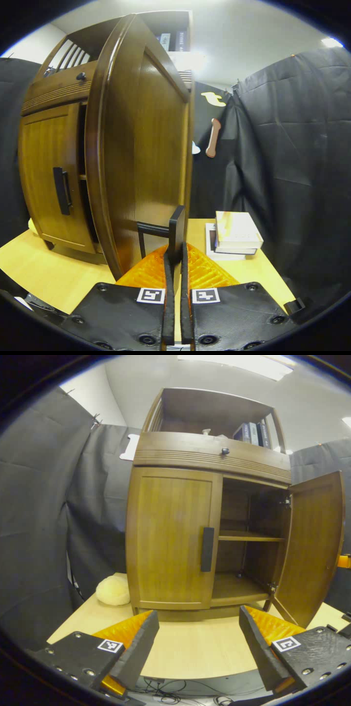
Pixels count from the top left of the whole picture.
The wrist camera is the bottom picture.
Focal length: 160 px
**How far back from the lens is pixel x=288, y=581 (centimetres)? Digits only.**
42.1

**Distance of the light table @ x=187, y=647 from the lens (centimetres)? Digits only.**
40.3

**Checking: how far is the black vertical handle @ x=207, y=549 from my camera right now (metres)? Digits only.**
0.477

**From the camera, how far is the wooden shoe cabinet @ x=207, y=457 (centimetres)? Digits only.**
44.6

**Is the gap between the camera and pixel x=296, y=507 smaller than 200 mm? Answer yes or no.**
No.

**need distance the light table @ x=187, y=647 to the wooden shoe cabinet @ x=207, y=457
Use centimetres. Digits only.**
74.6

